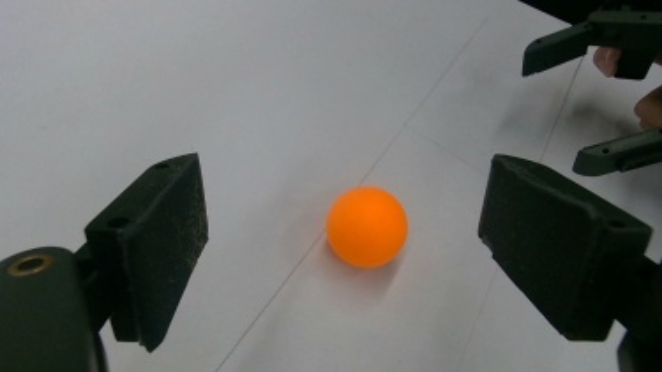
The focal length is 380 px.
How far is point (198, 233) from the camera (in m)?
0.10
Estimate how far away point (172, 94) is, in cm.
24.2
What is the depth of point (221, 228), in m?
0.20
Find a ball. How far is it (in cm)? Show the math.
Pixel: (368, 228)
Opposite edges: (325, 227), (408, 227)
Apparent size = 408 - 325 = 83 px
Actual size: about 4.0 cm
Depth = focal length * actual size / apparent size = 380 * 4.0 / 83 = 18.3 cm
